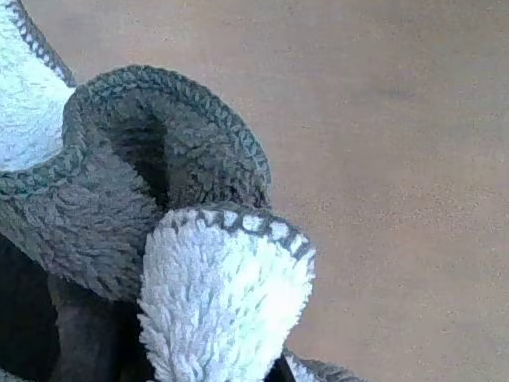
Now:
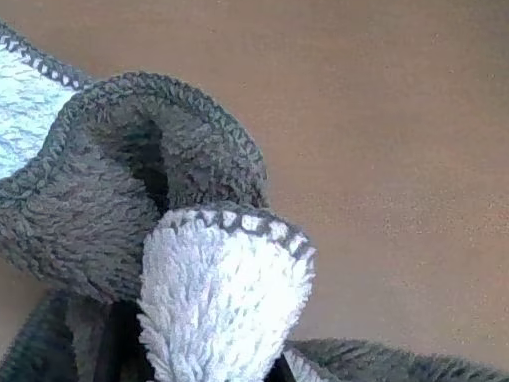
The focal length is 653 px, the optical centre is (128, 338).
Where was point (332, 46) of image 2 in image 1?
out of view
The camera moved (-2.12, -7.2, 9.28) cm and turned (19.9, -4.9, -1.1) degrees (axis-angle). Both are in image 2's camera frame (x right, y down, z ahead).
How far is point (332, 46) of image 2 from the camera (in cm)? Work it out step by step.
Match in image 1: out of view, so can't triangulate
Depth ≈ 18.5 cm
